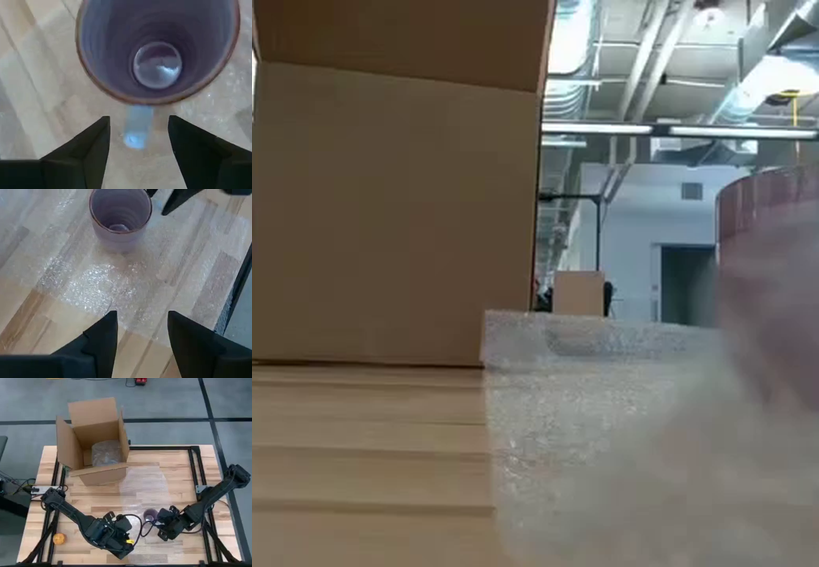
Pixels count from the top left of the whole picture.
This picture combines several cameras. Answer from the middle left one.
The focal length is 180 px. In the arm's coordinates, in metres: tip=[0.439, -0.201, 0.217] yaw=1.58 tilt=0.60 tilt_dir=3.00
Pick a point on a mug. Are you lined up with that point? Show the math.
Mug: pixel (120, 211)
Where the gripper would land if lowered vertically: (122, 329)
Offset right in the picture ≈ -0.009 m
Offset up in the picture ≈ 0.199 m
Picture right, in the arm's axes = (cos(yaw), sin(yaw)) = (cos(1.58), sin(1.58)) = (-0.009, 1.000)
Picture up, in the arm's axes = (-sin(yaw), cos(yaw)) = (-1.000, -0.009)
Move = offset right · picture right + offset up · picture up = -0.009 · (-0.009, 1.000) + 0.199 · (-1.000, -0.009) = (-0.199, -0.011) m
New position = tip + move = (0.439, -0.201) + (-0.199, -0.011) = (0.240, -0.212) m
Distance to move = √((-0.199)² + (-0.011)²) = 0.199 m
Lined up (within 0.02 m)? 0.199 ≥ 0.02, so no
